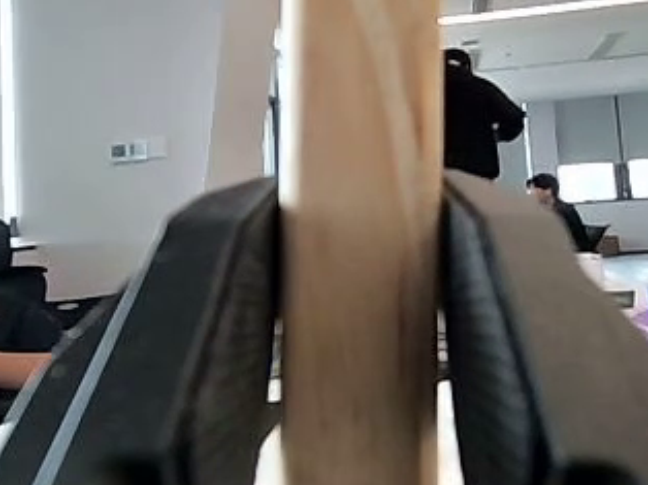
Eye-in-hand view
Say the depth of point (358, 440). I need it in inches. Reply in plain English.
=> From the lens, point (358, 440) is about 3.4in away.
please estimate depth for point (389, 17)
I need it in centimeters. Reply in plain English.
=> The z-distance from the camera to point (389, 17) is 8.0cm.
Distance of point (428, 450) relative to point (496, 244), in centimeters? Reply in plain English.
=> The straight-line distance between point (496, 244) and point (428, 450) is 3.3cm.
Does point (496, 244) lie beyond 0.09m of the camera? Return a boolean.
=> False
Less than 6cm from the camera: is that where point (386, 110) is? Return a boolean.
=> False
